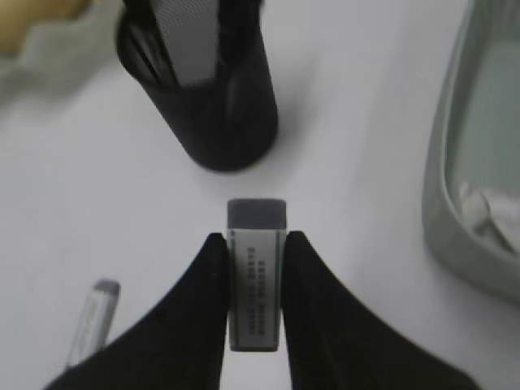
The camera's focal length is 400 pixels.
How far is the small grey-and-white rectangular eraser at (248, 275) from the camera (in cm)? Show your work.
Physical span ≈ 1.3 cm
Opposite edges: (231, 275), (280, 275)
Span in the image = 280 - 231 = 49 px
Distance from the camera = focal length * physical span / span in the image = 400 * 1.3 / 49 = 10.6 cm
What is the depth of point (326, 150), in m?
0.296
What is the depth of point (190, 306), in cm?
8.0
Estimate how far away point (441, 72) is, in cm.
31.1
